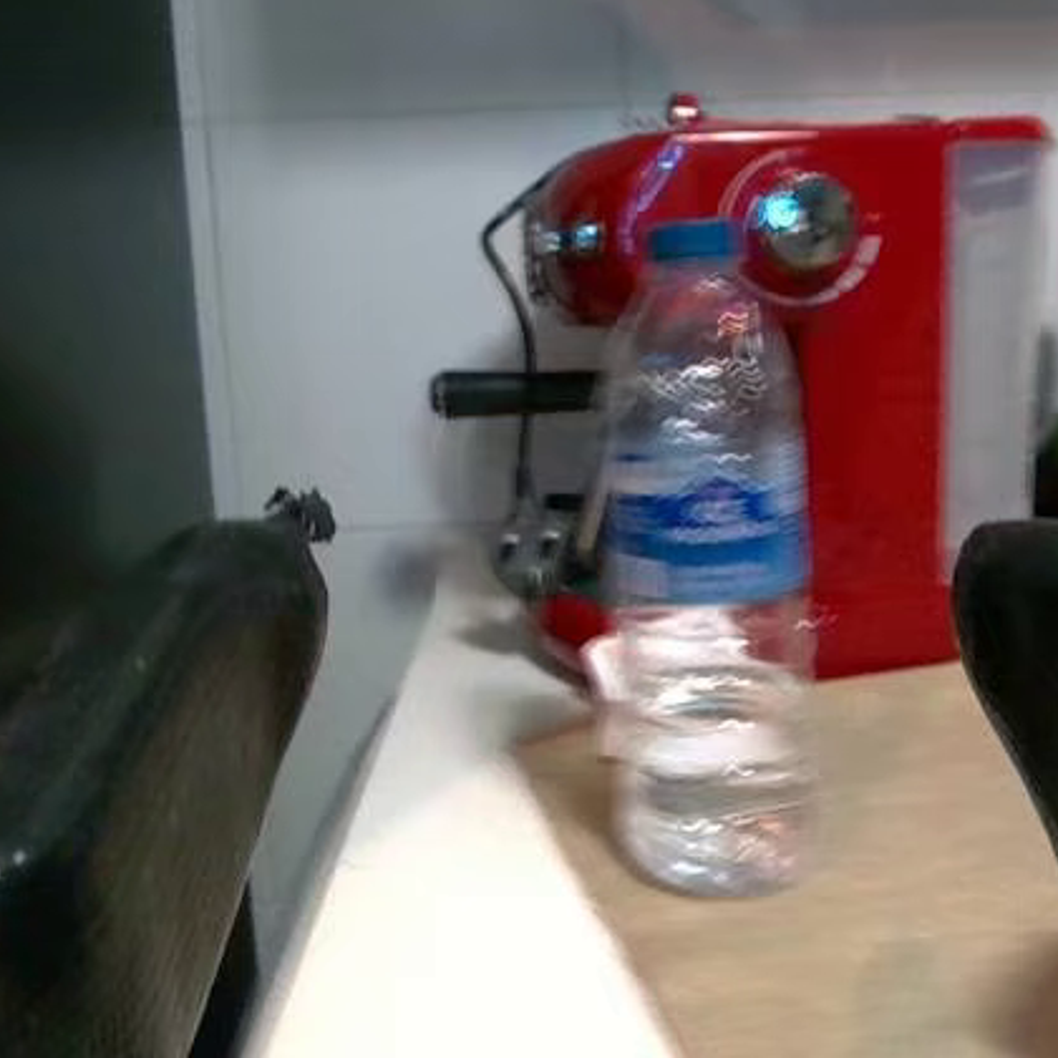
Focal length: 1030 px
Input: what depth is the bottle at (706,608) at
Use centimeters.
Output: Depth: 31.0 centimeters.
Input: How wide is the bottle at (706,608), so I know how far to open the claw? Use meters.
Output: Something like 0.062 meters.
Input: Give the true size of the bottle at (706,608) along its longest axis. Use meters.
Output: It's 0.207 meters long.
